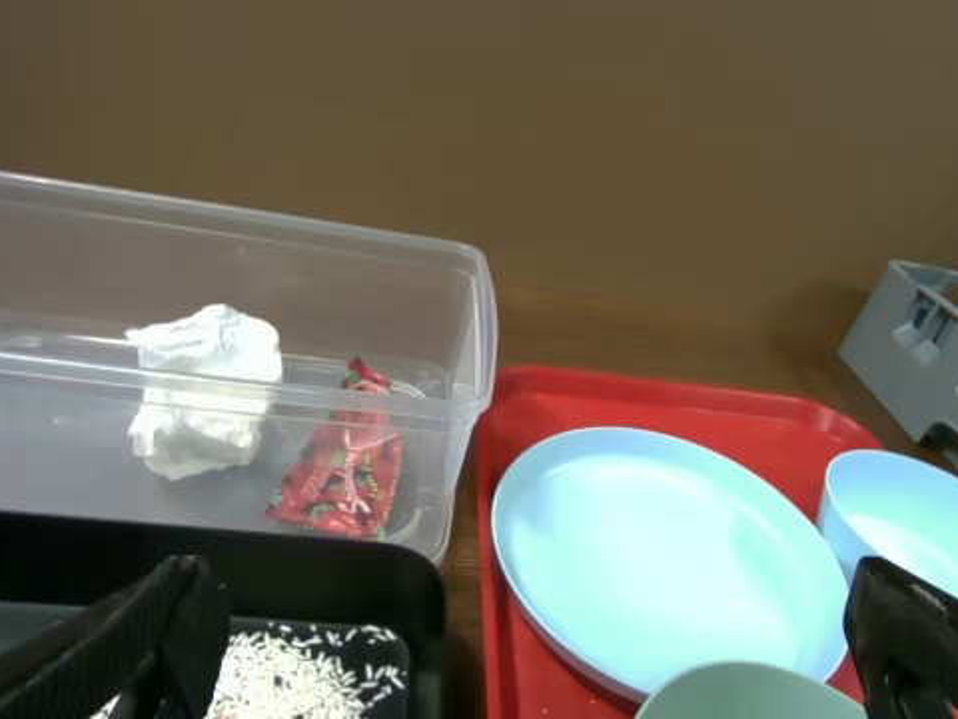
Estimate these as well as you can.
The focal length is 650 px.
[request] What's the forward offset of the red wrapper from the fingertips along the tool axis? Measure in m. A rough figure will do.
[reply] 0.19
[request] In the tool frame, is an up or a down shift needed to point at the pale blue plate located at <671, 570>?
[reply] down
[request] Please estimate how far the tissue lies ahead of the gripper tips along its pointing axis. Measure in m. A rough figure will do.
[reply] 0.20
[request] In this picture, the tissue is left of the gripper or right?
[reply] left
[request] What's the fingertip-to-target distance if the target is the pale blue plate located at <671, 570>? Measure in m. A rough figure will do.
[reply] 0.27
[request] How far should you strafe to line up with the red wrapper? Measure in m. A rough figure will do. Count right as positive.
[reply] -0.10
